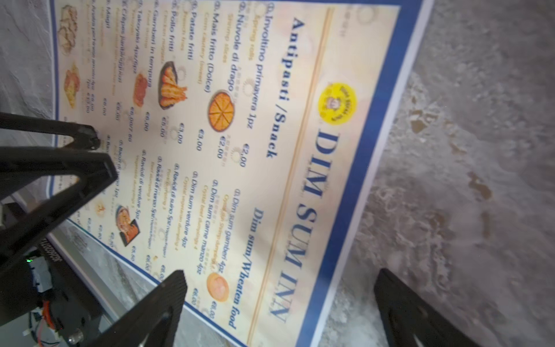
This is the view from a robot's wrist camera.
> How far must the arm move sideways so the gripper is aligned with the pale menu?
Left by 2.5cm
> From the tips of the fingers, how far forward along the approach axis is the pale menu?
6.0cm
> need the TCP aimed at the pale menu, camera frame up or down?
Up
